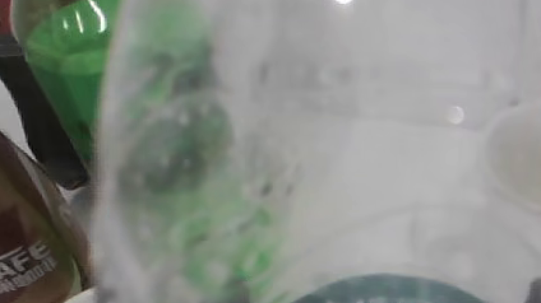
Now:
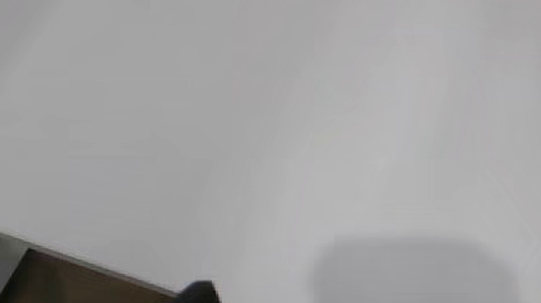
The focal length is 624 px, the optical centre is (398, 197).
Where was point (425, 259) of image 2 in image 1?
out of view
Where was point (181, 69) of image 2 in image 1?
out of view
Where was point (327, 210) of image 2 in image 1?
out of view
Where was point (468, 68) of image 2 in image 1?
out of view
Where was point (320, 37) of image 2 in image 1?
out of view
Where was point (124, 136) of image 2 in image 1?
out of view
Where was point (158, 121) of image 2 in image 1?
out of view
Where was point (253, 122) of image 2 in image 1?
out of view
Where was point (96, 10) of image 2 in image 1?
out of view
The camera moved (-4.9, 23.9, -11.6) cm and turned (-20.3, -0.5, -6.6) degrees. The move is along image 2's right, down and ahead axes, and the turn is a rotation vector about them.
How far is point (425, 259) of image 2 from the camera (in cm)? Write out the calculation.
In image 1: out of view, so can't triangulate
Depth ≈ 27.7 cm
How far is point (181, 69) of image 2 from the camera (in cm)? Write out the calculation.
In image 1: out of view, so can't triangulate
Depth ≈ 31.9 cm
